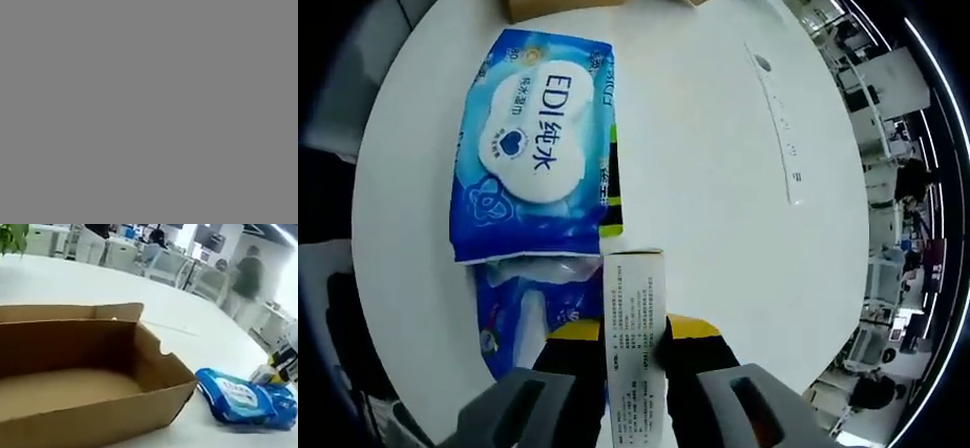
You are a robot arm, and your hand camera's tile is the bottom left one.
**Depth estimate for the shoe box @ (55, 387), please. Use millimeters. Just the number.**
301

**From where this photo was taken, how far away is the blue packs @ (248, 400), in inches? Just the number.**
16.1

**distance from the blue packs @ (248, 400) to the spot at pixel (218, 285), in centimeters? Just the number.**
296.4

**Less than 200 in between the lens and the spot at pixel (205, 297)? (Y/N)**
Y

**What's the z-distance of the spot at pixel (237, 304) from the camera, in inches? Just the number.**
127.0

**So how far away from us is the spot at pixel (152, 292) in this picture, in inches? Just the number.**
38.7

